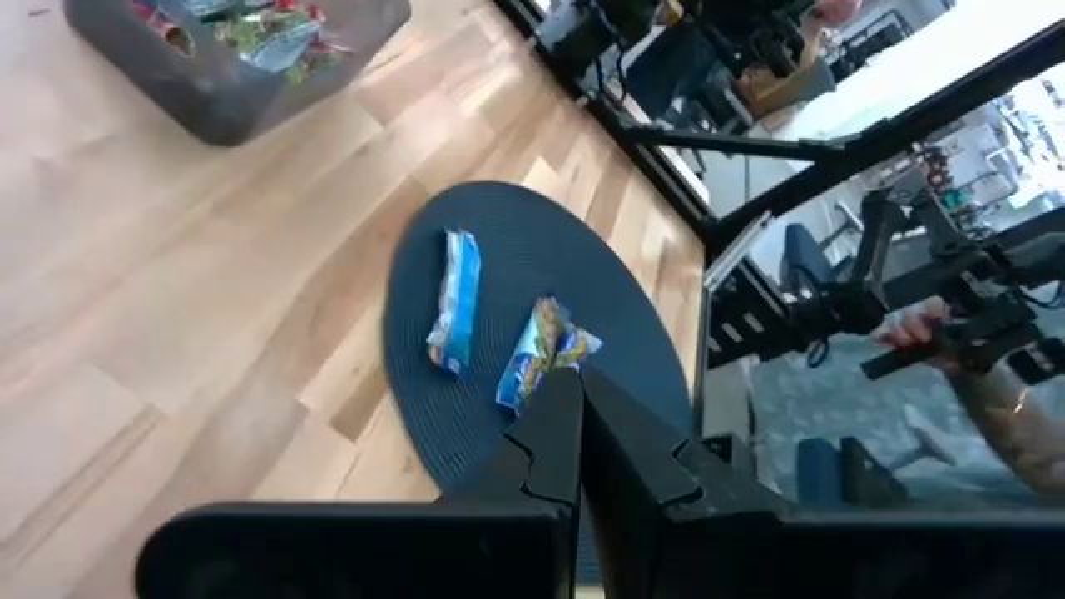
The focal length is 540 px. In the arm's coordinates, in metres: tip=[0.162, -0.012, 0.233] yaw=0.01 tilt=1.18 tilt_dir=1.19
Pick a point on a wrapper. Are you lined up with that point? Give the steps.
Wrapper: pixel (450, 341)
Going straight down, the gripper lands at: (205, 587)
Gap right in the picture ≈ 0.102 m
Gap up in the picture ≈ 0.175 m
Picture right, in the arm's axes = (cos(yaw), sin(yaw)) = (cos(0.01), sin(0.01)) = (1.000, 0.010)
Picture up, in the arm's axes = (-sin(yaw), cos(yaw)) = (-0.010, 1.000)
Move = gap right × picture right + gap up × picture up = 0.102 × (1.000, 0.010) + 0.175 × (-0.010, 1.000) = (0.100, 0.176) m
Target = tip + move = (0.162, -0.012) + (0.100, 0.176) = (0.262, 0.164) m
Distance to move = √(0.100² + 0.176²) = 0.202 m
Lined up (within 0.02 m)? 0.202 ≥ 0.02, so no
